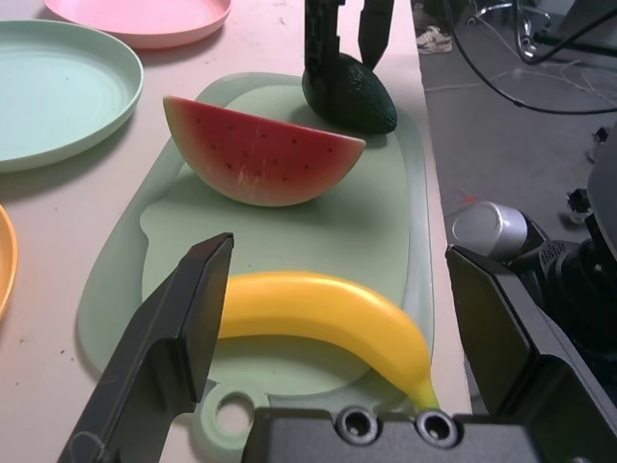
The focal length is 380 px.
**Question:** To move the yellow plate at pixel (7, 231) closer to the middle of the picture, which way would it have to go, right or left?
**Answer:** right

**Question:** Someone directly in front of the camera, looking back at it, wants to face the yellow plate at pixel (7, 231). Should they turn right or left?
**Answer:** right

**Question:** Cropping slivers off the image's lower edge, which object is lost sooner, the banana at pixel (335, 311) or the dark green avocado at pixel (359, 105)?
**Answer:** the banana

